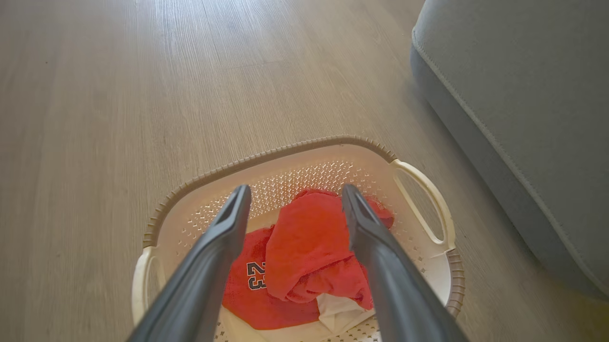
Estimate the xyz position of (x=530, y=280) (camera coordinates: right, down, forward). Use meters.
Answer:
(0.400, 0.202, 0.389)

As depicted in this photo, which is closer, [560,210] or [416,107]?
[560,210]

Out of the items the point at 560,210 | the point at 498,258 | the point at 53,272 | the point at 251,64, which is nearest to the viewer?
the point at 560,210

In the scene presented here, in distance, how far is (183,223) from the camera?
0.259 meters

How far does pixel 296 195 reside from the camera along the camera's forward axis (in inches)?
14.23

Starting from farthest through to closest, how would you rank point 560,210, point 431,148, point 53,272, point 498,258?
point 431,148, point 498,258, point 53,272, point 560,210

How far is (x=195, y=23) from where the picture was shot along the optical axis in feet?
2.179

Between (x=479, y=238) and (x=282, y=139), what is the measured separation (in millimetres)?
415

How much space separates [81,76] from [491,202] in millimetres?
960

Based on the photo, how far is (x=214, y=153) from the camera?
460 millimetres

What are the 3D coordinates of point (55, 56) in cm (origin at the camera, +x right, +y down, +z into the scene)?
(-64.3, -28.5, 57.2)

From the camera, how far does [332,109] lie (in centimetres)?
53.9

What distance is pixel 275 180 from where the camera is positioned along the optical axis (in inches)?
12.80

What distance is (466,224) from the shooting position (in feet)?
1.403

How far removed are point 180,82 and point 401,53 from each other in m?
0.604

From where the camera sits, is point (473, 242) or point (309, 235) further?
point (473, 242)

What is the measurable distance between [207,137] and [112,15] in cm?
56.7

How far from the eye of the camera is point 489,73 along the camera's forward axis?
0.345 metres

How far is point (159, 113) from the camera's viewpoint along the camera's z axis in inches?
19.66

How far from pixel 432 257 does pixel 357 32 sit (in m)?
0.674

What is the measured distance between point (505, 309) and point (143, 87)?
83.0cm

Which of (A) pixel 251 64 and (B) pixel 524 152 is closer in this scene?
(B) pixel 524 152

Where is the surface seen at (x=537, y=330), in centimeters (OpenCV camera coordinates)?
(38.2, 26.9, 35.1)
